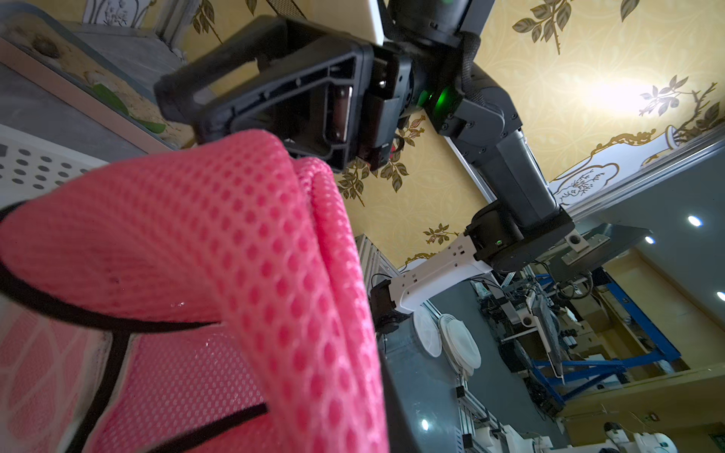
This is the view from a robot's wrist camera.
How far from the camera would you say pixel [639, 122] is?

About 60.3 cm

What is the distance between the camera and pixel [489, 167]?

About 27.8 cm

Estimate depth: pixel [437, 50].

About 21.2 cm

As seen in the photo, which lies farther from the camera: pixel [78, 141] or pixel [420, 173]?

Pixel [420, 173]

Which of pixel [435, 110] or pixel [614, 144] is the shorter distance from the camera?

Pixel [435, 110]

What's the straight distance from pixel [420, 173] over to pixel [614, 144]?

About 47.7 cm

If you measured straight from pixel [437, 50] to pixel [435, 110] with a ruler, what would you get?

About 4.4 cm

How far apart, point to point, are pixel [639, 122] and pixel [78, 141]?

About 110.8 cm

